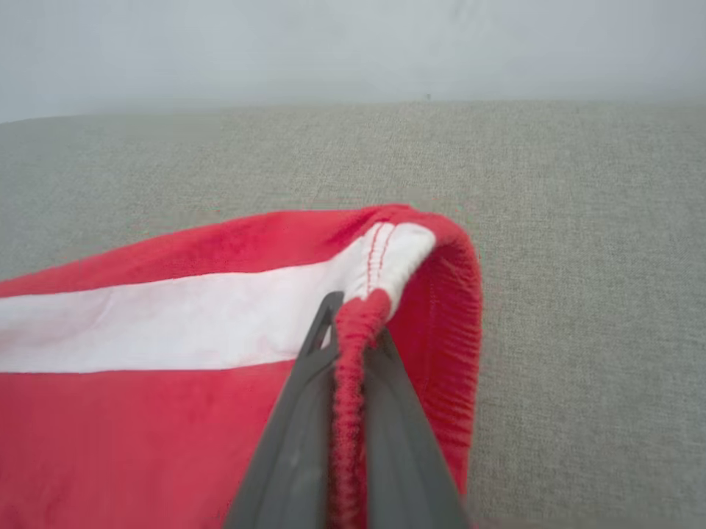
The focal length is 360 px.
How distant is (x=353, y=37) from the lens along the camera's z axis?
1.170 ft

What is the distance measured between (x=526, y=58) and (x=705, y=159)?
20.2 centimetres

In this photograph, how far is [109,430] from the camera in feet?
0.476

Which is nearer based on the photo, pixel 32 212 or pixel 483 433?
pixel 483 433

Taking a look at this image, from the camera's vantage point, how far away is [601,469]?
4.85 inches

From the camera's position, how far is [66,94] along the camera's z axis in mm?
524

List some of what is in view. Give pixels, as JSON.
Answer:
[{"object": "ribbed red waistband", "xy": [351, 322]}]

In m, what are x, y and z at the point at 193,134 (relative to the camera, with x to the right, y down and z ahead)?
(-0.127, -0.104, 0.285)

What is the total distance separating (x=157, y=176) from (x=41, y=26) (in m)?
0.384

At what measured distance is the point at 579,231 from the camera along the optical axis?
17.3 centimetres

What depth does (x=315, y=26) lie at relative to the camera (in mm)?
355

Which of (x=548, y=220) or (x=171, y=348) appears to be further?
(x=548, y=220)

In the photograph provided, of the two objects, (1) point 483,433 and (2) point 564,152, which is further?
(2) point 564,152

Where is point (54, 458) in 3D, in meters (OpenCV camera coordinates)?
(-0.122, 0.080, 0.143)

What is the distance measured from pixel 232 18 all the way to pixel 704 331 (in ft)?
1.488

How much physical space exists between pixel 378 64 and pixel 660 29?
249mm

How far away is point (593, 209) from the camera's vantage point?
7.04 inches

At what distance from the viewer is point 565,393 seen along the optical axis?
0.450ft
